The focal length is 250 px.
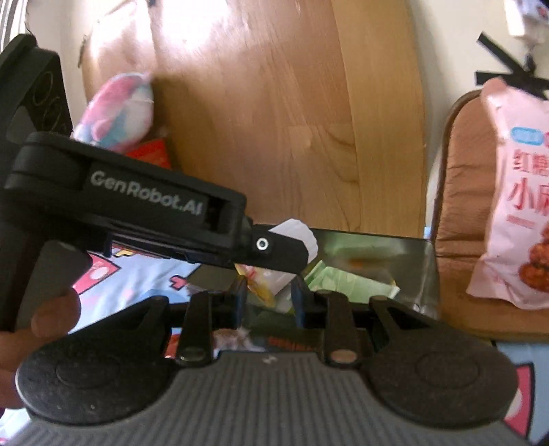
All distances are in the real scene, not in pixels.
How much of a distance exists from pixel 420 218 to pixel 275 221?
21.8cm

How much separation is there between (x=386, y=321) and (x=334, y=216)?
29.8 centimetres

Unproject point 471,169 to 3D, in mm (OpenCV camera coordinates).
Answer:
(237, -60, 224)

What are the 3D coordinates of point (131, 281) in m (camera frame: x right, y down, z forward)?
(-0.215, 0.096, 0.358)

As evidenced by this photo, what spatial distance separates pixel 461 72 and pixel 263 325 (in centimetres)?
33.3

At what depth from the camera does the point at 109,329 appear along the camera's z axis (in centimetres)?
6.2

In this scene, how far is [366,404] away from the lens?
0.131ft

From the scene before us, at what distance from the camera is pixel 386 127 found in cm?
25.8

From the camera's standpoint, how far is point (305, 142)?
0.317m

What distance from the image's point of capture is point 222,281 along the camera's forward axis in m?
0.202

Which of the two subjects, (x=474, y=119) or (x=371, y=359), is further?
(x=474, y=119)

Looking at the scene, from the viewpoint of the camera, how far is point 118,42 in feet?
1.231

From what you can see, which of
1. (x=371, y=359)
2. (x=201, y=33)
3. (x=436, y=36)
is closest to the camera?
(x=371, y=359)

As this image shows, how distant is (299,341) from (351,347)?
11.4cm

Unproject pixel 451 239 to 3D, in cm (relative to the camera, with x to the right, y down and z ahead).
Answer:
(24.1, 2.5, 27.4)

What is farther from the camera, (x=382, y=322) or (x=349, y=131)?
(x=349, y=131)

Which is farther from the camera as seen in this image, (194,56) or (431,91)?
(194,56)

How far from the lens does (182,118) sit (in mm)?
394

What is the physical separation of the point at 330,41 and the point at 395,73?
82mm

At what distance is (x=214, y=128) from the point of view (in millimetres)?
373

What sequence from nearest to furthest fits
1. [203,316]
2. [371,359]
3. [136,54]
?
[371,359] → [203,316] → [136,54]

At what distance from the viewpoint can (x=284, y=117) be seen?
312mm

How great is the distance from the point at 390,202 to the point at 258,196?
0.196m
